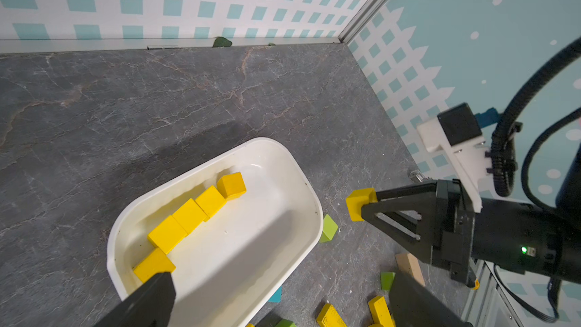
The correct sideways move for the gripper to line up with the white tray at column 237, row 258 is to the left.
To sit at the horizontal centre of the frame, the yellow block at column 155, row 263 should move right.
